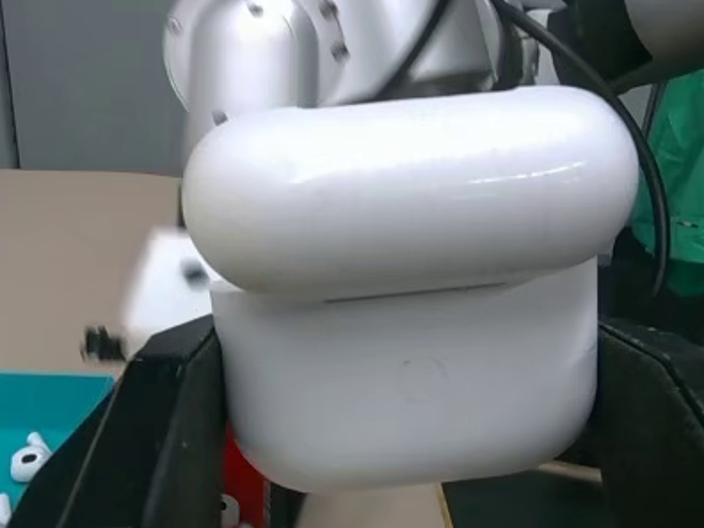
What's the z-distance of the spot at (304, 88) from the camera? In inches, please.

about 8.3 inches

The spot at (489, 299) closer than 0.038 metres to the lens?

nope

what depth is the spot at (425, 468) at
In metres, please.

about 0.089 metres

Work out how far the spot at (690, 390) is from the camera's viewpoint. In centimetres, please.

about 7.3 centimetres

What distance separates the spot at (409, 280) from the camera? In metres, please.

about 0.079 metres

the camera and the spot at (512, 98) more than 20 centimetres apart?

nope

